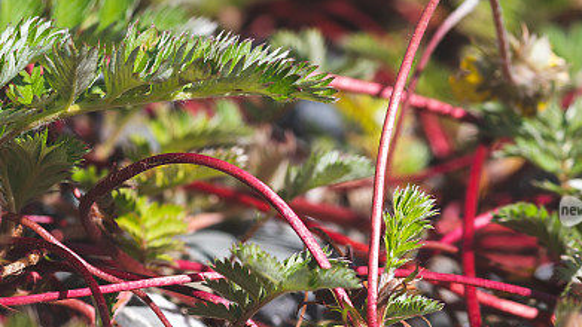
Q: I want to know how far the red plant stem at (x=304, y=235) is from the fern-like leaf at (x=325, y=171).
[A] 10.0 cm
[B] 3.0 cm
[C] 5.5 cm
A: [B]
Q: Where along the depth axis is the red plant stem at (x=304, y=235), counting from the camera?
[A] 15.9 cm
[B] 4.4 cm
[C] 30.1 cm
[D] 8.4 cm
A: [C]
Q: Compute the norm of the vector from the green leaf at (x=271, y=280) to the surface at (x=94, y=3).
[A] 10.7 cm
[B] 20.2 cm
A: [A]
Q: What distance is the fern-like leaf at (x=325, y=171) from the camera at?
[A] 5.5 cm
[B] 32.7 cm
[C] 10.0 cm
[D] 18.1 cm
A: [B]
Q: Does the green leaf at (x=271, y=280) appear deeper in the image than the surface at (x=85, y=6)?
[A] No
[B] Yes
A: [A]
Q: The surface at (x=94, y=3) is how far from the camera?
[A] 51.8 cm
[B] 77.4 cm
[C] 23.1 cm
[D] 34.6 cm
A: [D]
